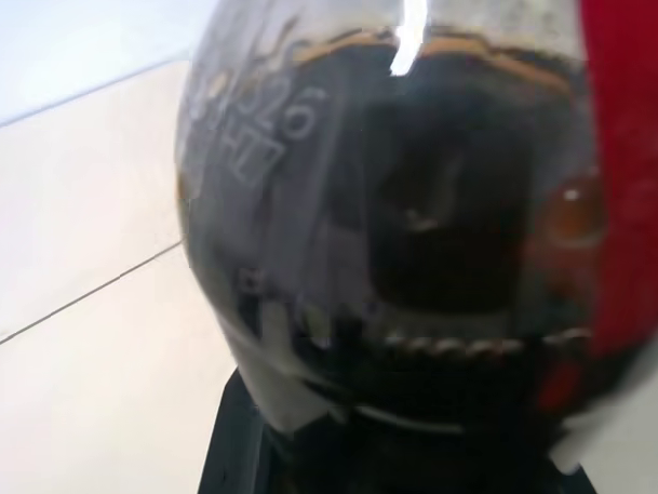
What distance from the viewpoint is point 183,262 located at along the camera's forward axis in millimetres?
260

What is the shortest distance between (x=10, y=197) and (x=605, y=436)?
0.460 m

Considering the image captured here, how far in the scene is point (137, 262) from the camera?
0.270m

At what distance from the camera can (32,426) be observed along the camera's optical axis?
195mm

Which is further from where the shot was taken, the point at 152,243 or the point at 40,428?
the point at 152,243

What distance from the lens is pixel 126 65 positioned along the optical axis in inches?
22.98

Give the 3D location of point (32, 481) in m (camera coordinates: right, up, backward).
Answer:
(-0.124, -0.099, -0.175)

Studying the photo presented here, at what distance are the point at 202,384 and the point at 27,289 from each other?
0.159 metres

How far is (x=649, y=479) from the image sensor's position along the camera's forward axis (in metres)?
0.140

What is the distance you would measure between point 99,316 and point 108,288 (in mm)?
23

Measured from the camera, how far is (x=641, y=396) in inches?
6.35

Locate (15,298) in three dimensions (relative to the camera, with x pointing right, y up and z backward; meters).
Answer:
(-0.198, -0.033, -0.265)

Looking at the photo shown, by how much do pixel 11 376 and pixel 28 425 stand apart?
0.038m

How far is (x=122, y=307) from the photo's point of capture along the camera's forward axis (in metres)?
0.242

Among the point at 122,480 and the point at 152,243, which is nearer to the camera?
the point at 122,480

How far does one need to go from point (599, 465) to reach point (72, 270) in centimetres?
29.9

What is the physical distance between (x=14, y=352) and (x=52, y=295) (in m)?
0.041

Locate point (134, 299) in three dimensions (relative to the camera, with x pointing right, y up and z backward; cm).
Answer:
(-11.3, -3.1, -24.5)

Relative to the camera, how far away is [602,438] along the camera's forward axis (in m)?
0.156

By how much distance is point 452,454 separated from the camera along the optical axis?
3.43 inches
